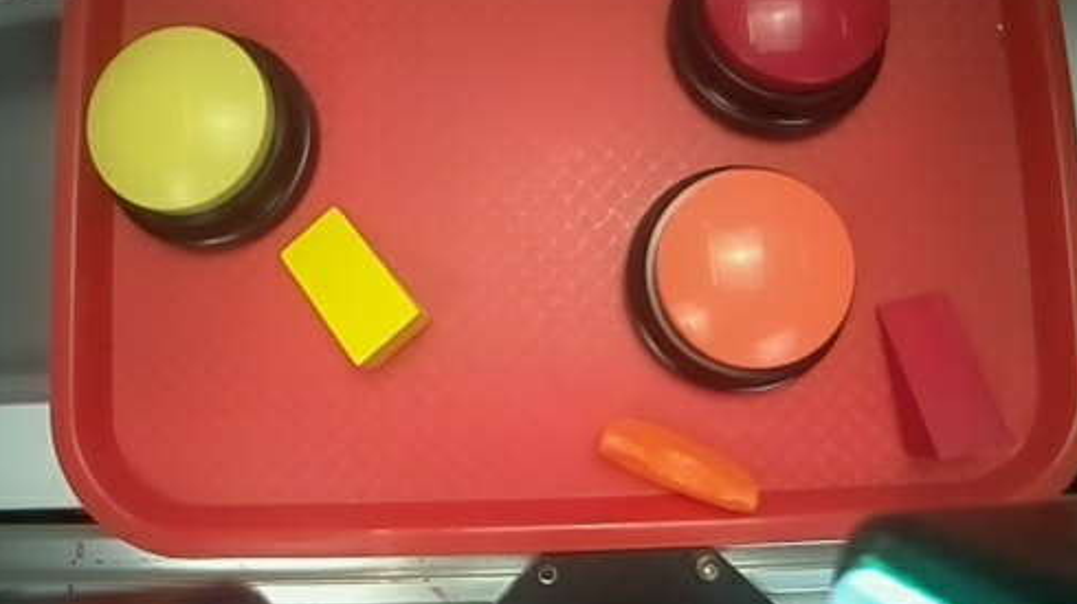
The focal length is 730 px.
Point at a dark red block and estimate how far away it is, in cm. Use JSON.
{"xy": [944, 376], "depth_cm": 29.0}
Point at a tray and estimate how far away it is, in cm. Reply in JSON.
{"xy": [543, 27], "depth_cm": 30.7}
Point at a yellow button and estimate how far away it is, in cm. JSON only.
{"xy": [179, 119], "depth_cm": 26.9}
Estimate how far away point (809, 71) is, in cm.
28.0
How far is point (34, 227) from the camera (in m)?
0.30
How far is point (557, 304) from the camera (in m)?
0.30
